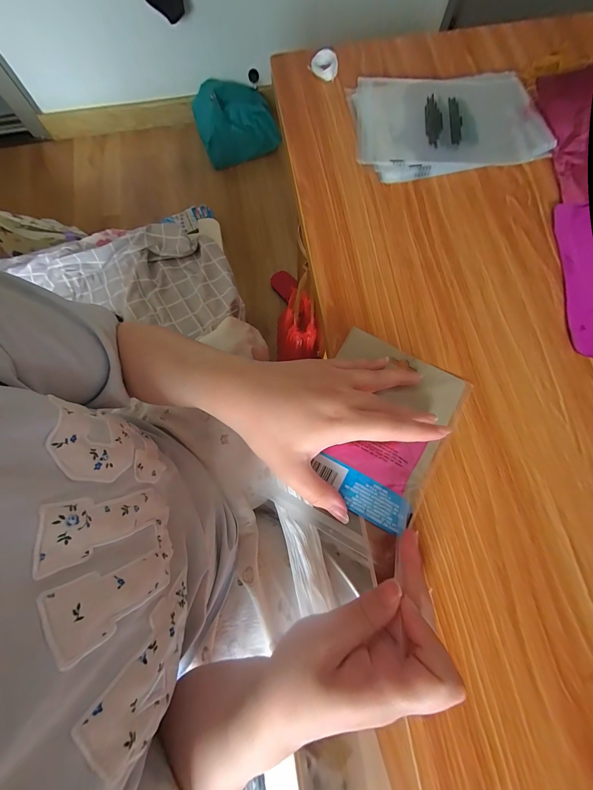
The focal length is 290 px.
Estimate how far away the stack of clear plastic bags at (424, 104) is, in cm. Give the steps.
Opposite edges: (357, 157), (548, 127)
Physical size ≈ 22.3 cm
Size in the image = sqrt((548 - 357)^2 + (157 - 127)^2) = 193 px
Depth = focal length * physical size / size in the image = 290 * 22.3 / 193 = 33.5 cm
